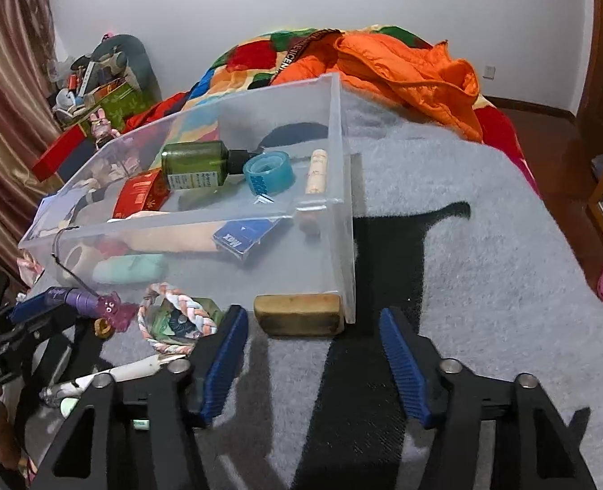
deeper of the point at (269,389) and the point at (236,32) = The point at (236,32).
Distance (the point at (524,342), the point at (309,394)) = 4 inches.
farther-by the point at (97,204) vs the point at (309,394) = 5 inches.
